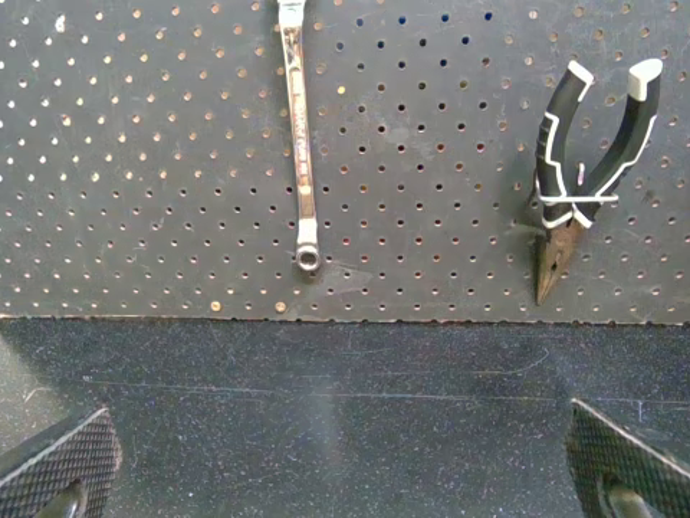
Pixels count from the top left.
What distance separates the wrench @ <298, 137> from the camera? No need to be exact.
Answer:
12 inches
Give me the depth of pixel <131, 68>. No need to be exact.
Answer:
12 inches
Distance from the wrench @ <298, 137> to pixel <10, 445>? No need to be exact.
Answer:
10 inches
depth check: pixel <600, 474> beyond pixel <503, 412>?
Answer:
no
